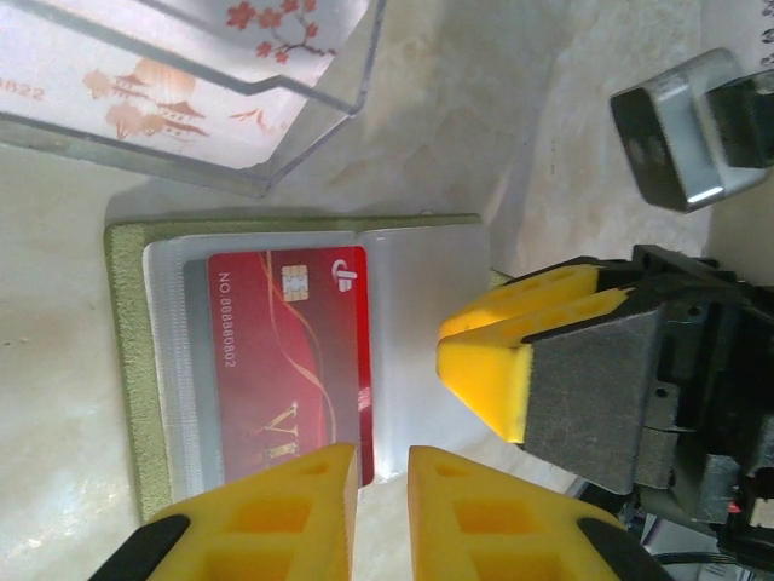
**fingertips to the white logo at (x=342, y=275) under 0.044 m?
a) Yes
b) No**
b) No

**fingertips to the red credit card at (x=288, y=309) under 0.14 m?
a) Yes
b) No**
a) Yes

